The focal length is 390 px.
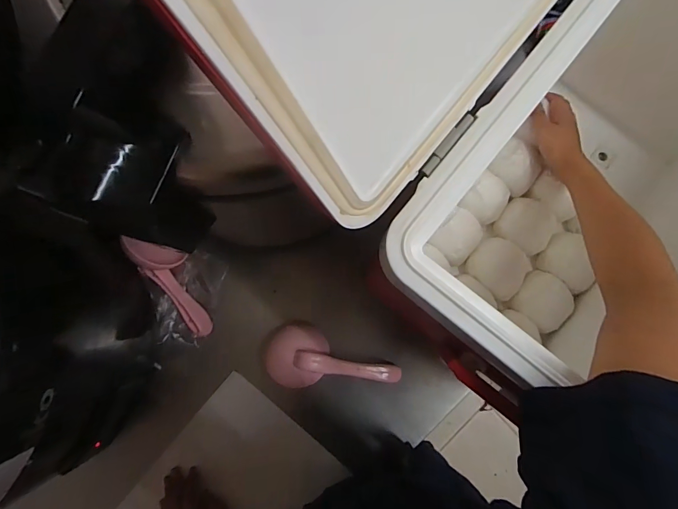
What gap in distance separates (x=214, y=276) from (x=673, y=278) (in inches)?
21.02

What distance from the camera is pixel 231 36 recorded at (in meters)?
0.15

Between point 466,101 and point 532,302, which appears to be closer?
point 466,101

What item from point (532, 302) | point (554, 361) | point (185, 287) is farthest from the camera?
point (185, 287)

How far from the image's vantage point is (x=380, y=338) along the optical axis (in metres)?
0.64

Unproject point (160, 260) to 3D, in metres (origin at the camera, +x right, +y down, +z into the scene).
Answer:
(-0.265, 0.008, 0.575)

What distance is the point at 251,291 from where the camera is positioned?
606 millimetres

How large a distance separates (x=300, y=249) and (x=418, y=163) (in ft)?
1.24

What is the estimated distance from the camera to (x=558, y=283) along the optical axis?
1.805 ft

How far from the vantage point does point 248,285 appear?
0.60m

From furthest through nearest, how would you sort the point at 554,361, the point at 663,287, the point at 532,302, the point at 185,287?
the point at 185,287
the point at 532,302
the point at 663,287
the point at 554,361

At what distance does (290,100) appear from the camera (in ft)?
0.60

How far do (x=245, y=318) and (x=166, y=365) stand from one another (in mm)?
152

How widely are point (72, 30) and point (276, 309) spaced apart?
18.28 inches

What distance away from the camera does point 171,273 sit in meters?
0.60

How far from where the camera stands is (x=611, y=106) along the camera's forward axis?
0.58 m

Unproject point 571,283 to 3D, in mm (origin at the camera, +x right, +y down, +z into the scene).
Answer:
(330, 41, 552)

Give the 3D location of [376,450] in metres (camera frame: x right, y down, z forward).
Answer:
(0.057, 0.295, 0.587)

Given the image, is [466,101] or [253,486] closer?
[466,101]

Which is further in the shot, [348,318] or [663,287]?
[348,318]

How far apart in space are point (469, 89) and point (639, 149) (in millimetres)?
446

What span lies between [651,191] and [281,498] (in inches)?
27.43

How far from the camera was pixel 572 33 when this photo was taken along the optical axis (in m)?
0.30
